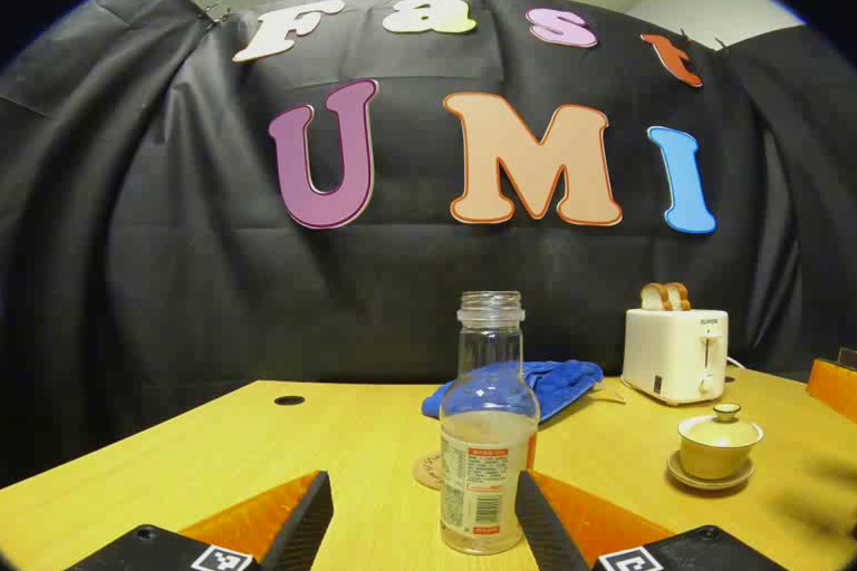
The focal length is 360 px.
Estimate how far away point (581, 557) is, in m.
0.07
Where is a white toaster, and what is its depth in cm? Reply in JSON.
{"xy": [677, 340], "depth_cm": 41.6}
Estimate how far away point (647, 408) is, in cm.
44.9
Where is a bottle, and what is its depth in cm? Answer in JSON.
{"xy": [489, 409], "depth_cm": 17.6}
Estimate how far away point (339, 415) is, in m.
0.50
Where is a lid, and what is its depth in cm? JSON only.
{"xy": [718, 429], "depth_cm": 23.1}
